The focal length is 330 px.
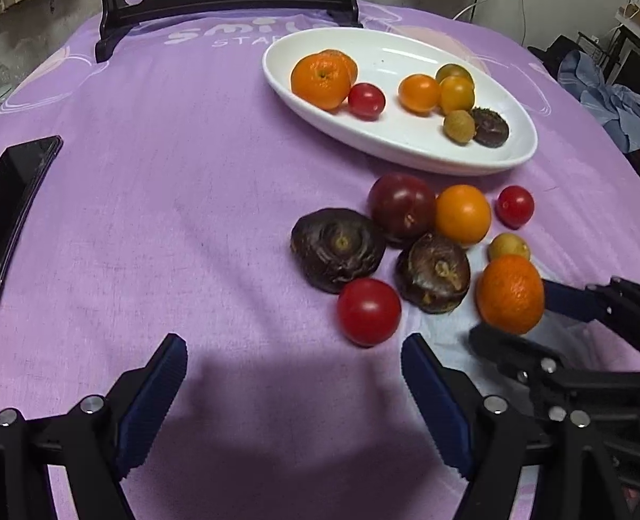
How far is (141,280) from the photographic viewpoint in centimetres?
15.1

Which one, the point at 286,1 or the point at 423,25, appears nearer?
the point at 286,1

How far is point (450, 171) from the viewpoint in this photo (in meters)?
0.198

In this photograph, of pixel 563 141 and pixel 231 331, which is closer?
pixel 231 331

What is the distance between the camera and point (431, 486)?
11.6 centimetres

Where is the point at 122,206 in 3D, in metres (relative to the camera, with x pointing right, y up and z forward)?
(-0.122, 0.033, 0.173)

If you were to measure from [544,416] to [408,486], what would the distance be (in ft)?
0.218

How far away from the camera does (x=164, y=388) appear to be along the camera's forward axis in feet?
0.290

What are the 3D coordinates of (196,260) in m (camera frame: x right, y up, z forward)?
(-0.065, 0.000, 0.162)

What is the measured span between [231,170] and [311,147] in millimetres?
60

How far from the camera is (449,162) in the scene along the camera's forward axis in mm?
180

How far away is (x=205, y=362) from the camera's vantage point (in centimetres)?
13.6

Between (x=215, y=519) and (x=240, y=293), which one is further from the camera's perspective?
(x=240, y=293)

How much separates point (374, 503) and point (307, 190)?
0.175 metres

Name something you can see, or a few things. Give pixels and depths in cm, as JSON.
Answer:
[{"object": "white plate", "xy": [404, 147], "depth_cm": 17.9}]

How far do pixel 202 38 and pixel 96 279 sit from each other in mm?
326

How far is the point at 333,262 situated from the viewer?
153 millimetres

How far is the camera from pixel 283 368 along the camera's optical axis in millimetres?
141
